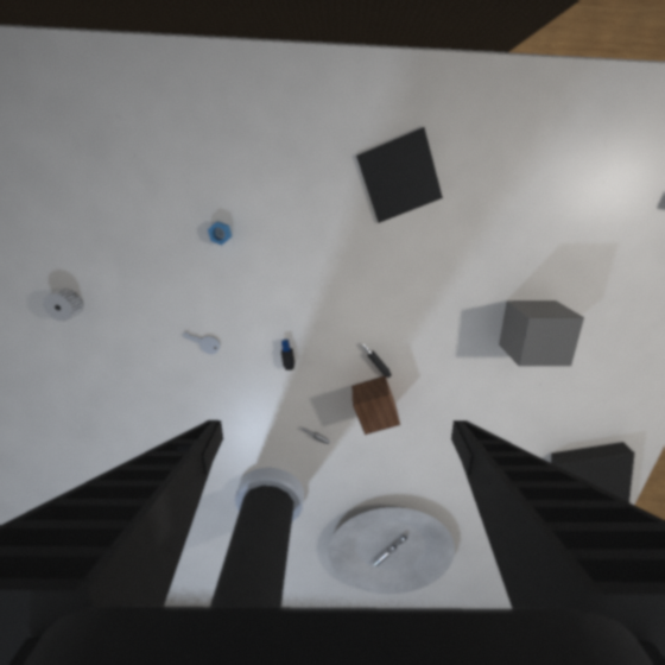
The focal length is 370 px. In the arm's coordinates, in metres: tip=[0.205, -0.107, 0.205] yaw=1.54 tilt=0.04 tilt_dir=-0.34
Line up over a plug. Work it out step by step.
Plug: pixel (287, 355)
Going straight down, the gripper lands at: (340, 251)
Error right in the image ≈ -0.057 m
Error up in the image ≈ -0.113 m
Image right, in the arm's axes = (cos(yaw), sin(yaw)) = (cos(1.54), sin(1.54)) = (0.031, 1.000)
Image up, in the arm's axes = (-sin(yaw), cos(yaw)) = (-1.000, 0.031)
Move = error right · image right + error up · image up = -0.057 · (0.031, 1.000) + (-0.113) · (-1.000, 0.031) = (0.111, -0.061) m
New position = tip + move = (0.205, -0.107) + (0.111, -0.061) = (0.316, -0.168) m
Distance to move = √(0.111² + (-0.061)²) = 0.127 m
Lined up already (within 0.02 m)? 0.127 ≥ 0.02, so no
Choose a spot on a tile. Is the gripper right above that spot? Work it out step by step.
Tile: pixel (400, 175)
Going straight down, the gripper lands at: (340, 251)
Error right in the image ≈ 0.056 m
Error up in the image ≈ 0.071 m
Image right, in the arm's axes = (cos(yaw), sin(yaw)) = (cos(1.54), sin(1.54)) = (0.031, 1.000)
Image up, in the arm's axes = (-sin(yaw), cos(yaw)) = (-1.000, 0.031)
Move = error right · image right + error up · image up = 0.056 · (0.031, 1.000) + 0.071 · (-1.000, 0.031) = (-0.069, 0.058) m
New position = tip + move = (0.205, -0.107) + (-0.069, 0.058) = (0.136, -0.049) m
Distance to move = √((-0.069)² + 0.058²) = 0.090 m
Lined up (within 0.02 m)? 0.090 ≥ 0.02, so no
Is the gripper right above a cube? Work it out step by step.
Cube: pixel (374, 405)
Going straight down, the gripper lands at: (340, 251)
Error right in the image ≈ 0.038 m
Error up in the image ≈ -0.156 m
Image right, in the arm's axes = (cos(yaw), sin(yaw)) = (cos(1.54), sin(1.54)) = (0.031, 1.000)
Image up, in the arm's axes = (-sin(yaw), cos(yaw)) = (-1.000, 0.031)
Move = error right · image right + error up · image up = 0.038 · (0.031, 1.000) + (-0.156) · (-1.000, 0.031) = (0.157, 0.033) m
New position = tip + move = (0.205, -0.107) + (0.157, 0.033) = (0.362, -0.074) m
Distance to move = √(0.157² + 0.033²) = 0.160 m
Lined up (within 0.02 m)? 0.160 ≥ 0.02, so no
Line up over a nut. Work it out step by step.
Nut: pixel (214, 235)
Going straight down, the gripper lands at: (340, 251)
Error right in the image ≈ -0.124 m
Error up in the image ≈ 0.016 m
Image right, in the arm's axes = (cos(yaw), sin(yaw)) = (cos(1.54), sin(1.54)) = (0.031, 1.000)
Image up, in the arm's axes = (-sin(yaw), cos(yaw)) = (-1.000, 0.031)
Move = error right · image right + error up · image up = -0.124 · (0.031, 1.000) + 0.016 · (-1.000, 0.031) = (-0.020, -0.124) m
New position = tip + move = (0.205, -0.107) + (-0.020, -0.124) = (0.185, -0.231) m
Distance to move = √((-0.020)² + (-0.124)²) = 0.126 m
Lined up already (within 0.02 m)? 0.126 ≥ 0.02, so no
